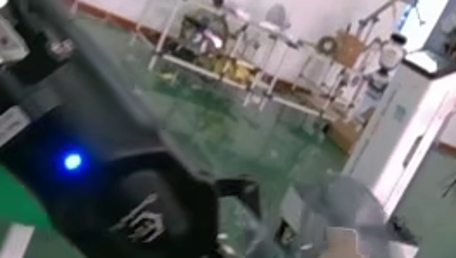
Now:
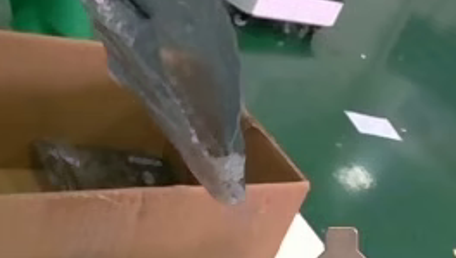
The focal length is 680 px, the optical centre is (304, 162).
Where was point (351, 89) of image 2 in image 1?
out of view
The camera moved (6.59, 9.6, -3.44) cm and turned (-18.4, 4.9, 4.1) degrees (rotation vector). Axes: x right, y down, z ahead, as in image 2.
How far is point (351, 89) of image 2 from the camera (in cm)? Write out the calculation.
Same point in image 1: out of view, so can't triangulate
Depth ≈ 330.8 cm
